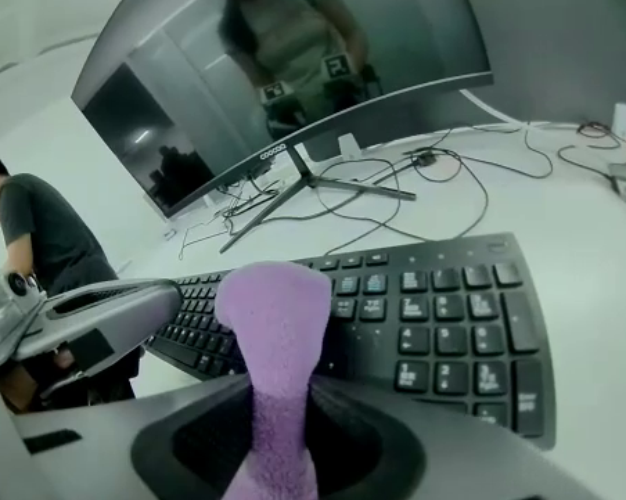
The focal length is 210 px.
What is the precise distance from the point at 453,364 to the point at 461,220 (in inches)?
5.89

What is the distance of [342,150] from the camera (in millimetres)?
455

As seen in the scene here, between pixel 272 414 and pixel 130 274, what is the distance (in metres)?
0.94

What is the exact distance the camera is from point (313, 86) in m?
0.23

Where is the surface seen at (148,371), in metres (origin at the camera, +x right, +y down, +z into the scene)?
(-0.211, 0.158, 0.193)

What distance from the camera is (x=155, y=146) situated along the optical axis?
0.29 m

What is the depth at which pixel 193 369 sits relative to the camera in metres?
0.15

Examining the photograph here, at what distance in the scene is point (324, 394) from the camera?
7.5 centimetres

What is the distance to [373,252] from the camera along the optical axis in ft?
0.51

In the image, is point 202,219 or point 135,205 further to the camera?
point 135,205

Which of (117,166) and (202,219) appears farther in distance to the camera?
(117,166)

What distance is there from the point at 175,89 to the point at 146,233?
1446 mm

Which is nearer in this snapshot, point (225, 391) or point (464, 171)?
point (225, 391)

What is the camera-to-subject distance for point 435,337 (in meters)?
0.10

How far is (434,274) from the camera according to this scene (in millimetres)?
121

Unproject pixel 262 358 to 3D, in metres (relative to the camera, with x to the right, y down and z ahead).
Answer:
(-0.023, 0.050, 0.087)

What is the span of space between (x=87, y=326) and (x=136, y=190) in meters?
1.66

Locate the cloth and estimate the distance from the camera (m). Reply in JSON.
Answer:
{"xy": [273, 322], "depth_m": 0.095}
